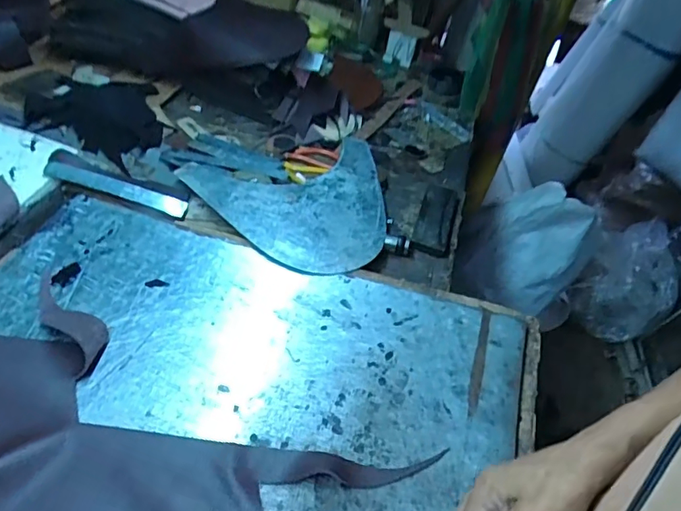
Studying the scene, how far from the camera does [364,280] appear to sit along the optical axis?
64.9 centimetres

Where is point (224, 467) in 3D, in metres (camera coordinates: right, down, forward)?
(-0.109, 0.200, 0.479)

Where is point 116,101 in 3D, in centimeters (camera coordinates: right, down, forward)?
(-37.2, -25.6, 84.4)

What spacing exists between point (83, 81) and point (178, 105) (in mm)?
188

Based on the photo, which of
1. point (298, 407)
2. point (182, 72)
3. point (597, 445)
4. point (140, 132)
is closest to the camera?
point (597, 445)

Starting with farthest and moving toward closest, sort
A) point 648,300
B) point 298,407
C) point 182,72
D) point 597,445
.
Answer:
1. point 648,300
2. point 182,72
3. point 298,407
4. point 597,445

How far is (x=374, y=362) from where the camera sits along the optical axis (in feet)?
1.879

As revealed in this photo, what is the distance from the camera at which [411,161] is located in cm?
92.0

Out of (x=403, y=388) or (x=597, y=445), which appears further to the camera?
(x=403, y=388)

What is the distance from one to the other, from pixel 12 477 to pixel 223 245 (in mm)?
334

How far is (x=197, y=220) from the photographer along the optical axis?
0.735 meters

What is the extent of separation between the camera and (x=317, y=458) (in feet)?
1.619

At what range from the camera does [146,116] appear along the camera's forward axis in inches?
33.09

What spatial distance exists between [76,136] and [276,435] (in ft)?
1.946

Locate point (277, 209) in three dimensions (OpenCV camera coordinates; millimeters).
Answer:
(-90, -66, 723)

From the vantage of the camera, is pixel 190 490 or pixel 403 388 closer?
pixel 190 490

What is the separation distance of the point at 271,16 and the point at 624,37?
5.133ft

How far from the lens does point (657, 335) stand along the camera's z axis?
63.61 inches

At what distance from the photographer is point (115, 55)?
3.153 ft

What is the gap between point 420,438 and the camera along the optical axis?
516mm

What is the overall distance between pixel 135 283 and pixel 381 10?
2.659 feet

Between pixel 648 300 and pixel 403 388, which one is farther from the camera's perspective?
pixel 648 300

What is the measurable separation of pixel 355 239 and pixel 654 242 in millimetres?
1368
